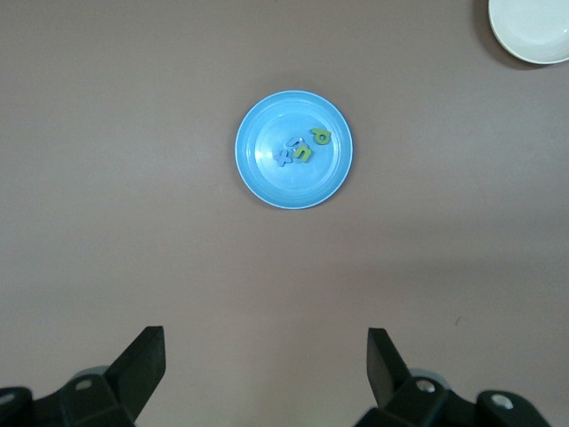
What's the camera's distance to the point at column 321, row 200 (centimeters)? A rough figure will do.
59
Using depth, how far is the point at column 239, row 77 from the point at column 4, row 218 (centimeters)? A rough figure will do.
50
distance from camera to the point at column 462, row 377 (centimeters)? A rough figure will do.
64
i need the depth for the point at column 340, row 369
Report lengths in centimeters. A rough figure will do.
65
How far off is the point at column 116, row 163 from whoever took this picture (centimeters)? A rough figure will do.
62
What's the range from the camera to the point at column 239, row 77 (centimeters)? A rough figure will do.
60
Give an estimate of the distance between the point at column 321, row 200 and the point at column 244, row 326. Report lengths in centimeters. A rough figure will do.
27
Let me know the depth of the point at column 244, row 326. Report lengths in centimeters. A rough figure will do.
64
